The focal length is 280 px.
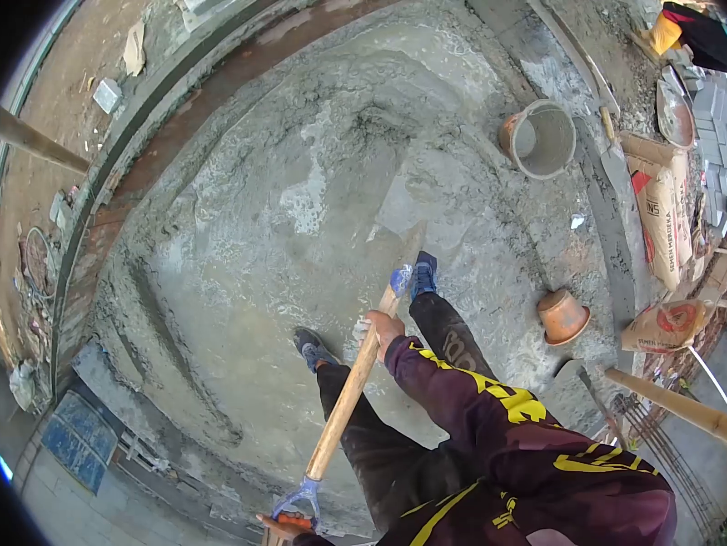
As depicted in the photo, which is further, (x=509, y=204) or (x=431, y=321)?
(x=509, y=204)

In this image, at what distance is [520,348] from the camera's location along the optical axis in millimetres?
1167

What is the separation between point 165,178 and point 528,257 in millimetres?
1403

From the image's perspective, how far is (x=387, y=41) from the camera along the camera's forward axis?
2.212ft

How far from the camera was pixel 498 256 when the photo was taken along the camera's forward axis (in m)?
0.993

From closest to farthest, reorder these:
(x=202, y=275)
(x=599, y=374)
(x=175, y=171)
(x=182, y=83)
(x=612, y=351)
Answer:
(x=182, y=83)
(x=175, y=171)
(x=202, y=275)
(x=612, y=351)
(x=599, y=374)

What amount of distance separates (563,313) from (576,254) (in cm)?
26.8

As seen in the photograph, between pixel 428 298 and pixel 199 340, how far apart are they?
0.998 metres

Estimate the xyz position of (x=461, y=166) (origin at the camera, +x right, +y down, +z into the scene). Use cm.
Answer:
(22.2, -25.0, 58.7)

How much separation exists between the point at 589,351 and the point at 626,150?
1.147 m

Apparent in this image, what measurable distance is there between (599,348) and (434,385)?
1.514 meters

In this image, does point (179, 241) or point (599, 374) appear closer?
point (179, 241)

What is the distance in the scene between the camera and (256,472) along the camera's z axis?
1.395 metres

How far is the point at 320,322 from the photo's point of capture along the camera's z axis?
3.567 feet

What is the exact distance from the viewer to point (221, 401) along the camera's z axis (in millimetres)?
1221

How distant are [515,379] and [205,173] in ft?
5.532

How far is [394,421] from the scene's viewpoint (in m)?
1.387

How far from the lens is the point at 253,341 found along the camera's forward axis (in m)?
1.115

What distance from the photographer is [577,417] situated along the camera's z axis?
1.467 meters

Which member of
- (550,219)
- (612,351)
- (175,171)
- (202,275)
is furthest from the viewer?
(612,351)

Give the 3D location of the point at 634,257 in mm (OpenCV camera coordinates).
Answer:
(1100, -75, 738)

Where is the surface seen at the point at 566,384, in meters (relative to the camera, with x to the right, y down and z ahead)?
(1.277, 0.709, 1.330)
